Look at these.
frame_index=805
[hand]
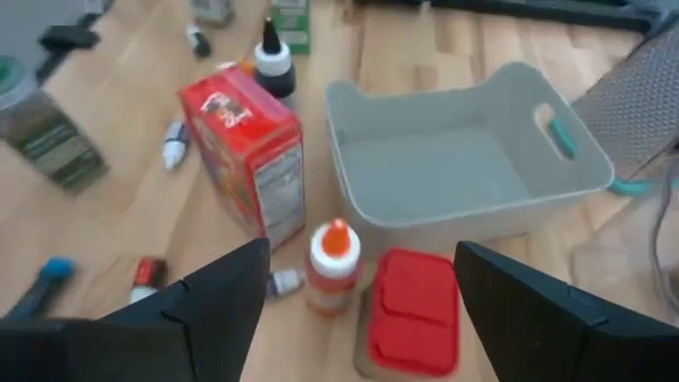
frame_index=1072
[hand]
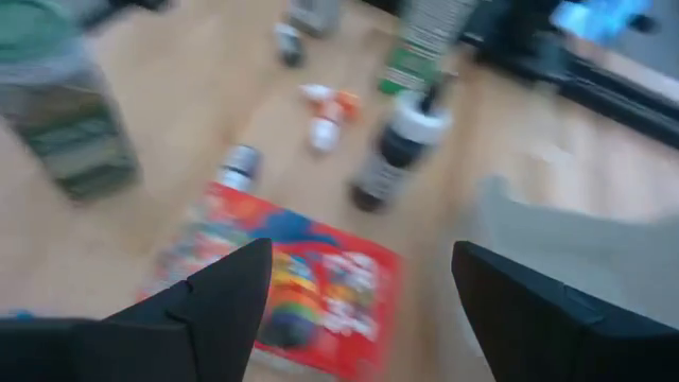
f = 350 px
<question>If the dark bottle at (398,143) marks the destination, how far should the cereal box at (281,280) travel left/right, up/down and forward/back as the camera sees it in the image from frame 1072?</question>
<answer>6.4 cm right, 7.3 cm up and 2.2 cm forward</answer>
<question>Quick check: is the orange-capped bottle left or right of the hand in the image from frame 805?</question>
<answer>left</answer>
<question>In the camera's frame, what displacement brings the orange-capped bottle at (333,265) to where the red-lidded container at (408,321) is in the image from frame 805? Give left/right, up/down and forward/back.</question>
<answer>4.0 cm right, 2.9 cm down and 0.2 cm back</answer>
